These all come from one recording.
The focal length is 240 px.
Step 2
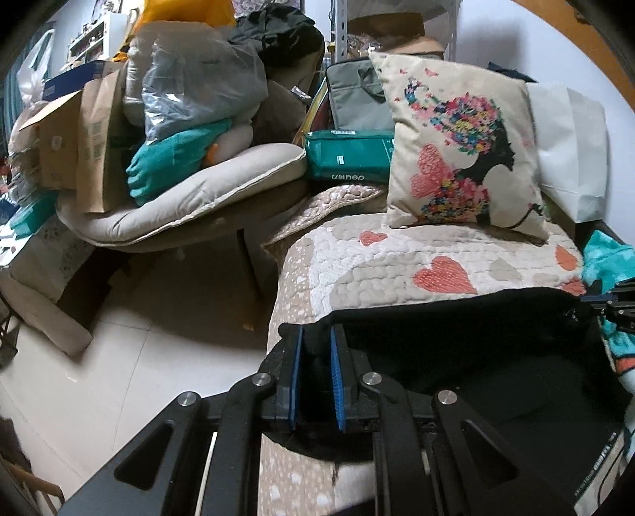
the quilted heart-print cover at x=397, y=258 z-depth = 33 cm
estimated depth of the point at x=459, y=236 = 36 cm
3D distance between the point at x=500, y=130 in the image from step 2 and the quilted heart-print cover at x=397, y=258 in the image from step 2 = 32 cm
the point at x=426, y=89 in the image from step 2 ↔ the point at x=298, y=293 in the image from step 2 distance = 42 cm
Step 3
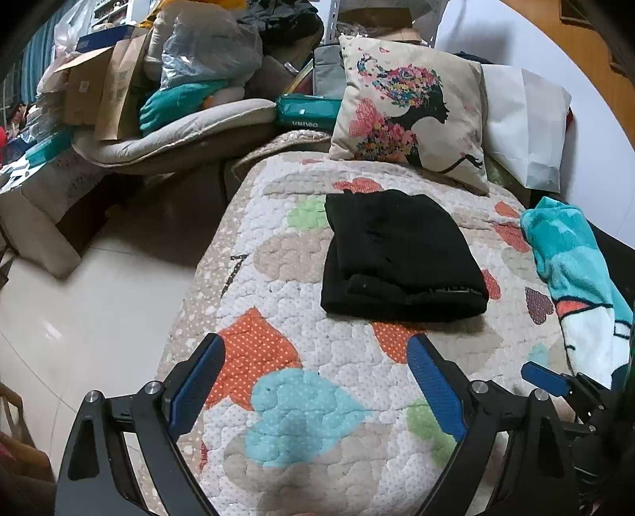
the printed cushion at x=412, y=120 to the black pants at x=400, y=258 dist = 36 cm
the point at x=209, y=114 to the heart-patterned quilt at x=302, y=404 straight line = 57 cm
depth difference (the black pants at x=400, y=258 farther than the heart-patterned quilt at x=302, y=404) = 6 cm
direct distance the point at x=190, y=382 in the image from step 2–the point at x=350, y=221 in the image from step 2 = 57 cm
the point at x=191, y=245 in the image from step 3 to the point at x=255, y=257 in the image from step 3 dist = 62 cm
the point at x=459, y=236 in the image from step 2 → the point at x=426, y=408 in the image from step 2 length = 38 cm
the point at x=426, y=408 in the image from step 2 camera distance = 6 cm
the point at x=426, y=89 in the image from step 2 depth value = 32 cm
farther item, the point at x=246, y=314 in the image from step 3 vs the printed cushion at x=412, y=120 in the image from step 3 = The printed cushion at x=412, y=120 in the image from step 3
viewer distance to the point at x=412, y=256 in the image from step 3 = 23 cm
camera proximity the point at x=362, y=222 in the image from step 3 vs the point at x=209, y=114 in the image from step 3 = The point at x=362, y=222 in the image from step 3
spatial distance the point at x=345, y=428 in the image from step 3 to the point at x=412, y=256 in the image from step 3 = 17 cm
